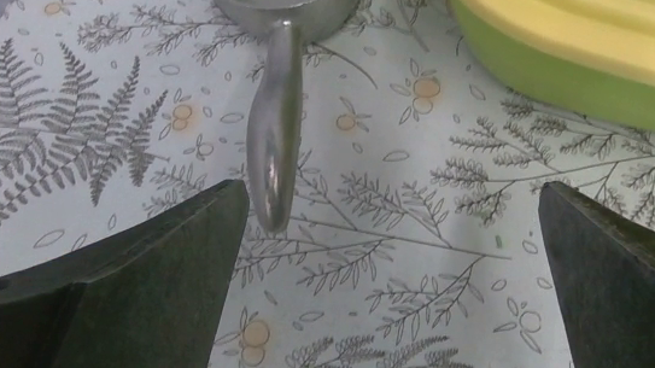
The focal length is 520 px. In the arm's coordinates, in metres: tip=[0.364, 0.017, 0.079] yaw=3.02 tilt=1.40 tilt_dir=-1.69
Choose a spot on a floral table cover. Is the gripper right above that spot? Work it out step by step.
Floral table cover: pixel (393, 309)
Spot straight below the gripper: (396, 261)
Gap right in the image ≈ -0.001 m
Gap up in the image ≈ -0.019 m
Image right, in the arm's axes = (cos(yaw), sin(yaw)) = (cos(3.02), sin(3.02)) = (-0.993, 0.121)
Image up, in the arm's axes = (-sin(yaw), cos(yaw)) = (-0.121, -0.993)
Move = gap right * image right + gap up * image up = -0.001 * (-0.993, 0.121) + (-0.019) * (-0.121, -0.993) = (0.003, 0.019) m
Target = tip + move = (0.364, 0.017) + (0.003, 0.019) = (0.367, 0.036) m
Distance to move = sqrt(0.003^2 + 0.019^2) = 0.019 m
Lined up (within 0.02 m)? 0.019 < 0.02, so yes
